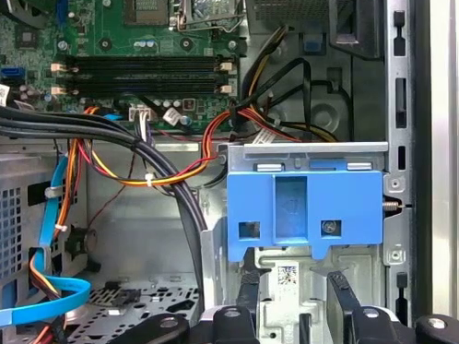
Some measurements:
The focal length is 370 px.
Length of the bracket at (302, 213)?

3.2 inches

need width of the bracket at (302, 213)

2.1 inches

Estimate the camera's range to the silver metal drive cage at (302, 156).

7.7 inches

